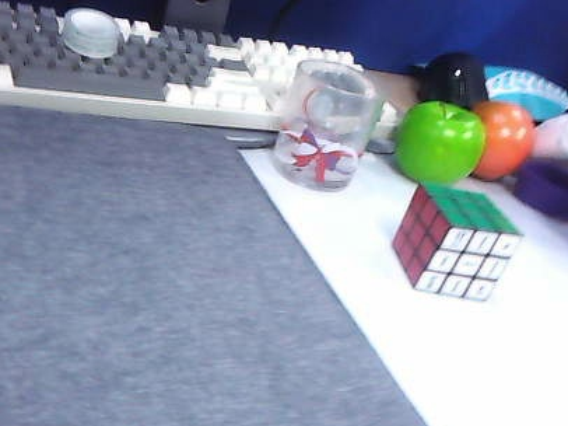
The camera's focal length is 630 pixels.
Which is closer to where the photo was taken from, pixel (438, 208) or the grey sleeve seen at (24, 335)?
grey sleeve seen at (24, 335)
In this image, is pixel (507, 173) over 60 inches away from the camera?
No.
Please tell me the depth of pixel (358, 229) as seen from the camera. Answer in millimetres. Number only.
499
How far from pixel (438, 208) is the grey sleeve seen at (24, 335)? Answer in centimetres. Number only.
27.9
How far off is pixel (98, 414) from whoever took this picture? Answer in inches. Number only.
9.8
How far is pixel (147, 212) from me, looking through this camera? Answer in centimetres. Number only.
39.1
